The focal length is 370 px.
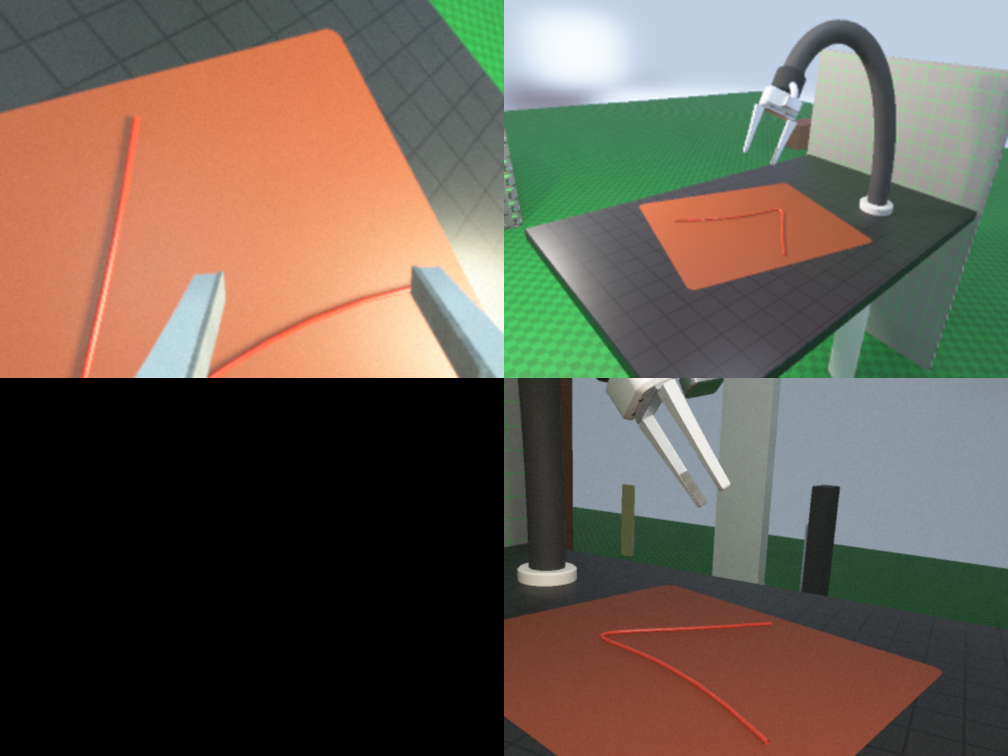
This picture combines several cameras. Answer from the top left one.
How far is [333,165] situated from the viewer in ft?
1.11

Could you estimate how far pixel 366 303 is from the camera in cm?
32.1

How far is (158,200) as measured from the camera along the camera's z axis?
28.8 cm

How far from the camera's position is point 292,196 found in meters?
0.32

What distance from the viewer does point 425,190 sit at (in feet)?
1.20

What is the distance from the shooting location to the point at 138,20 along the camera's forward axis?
312 millimetres

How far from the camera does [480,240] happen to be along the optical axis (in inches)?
14.69

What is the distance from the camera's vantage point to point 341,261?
0.32m

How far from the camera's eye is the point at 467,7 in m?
1.42
